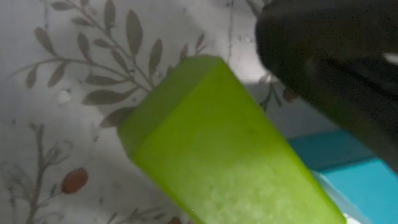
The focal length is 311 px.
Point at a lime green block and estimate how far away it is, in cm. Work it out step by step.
Location: (231, 174)
Edge pixels: (194, 222), (281, 135)
Span in pixels = sqrt((281 - 194)**2 + (222 - 135)**2) = 123 px
True span ~ 2.8 cm
Distance = focal length * true span / span in pixels = 311 * 2.8 / 123 = 7.1 cm
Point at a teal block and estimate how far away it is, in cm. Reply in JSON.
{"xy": [361, 190], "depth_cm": 9.0}
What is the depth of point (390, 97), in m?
0.07
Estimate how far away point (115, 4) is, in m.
0.09
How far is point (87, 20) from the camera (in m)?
0.08
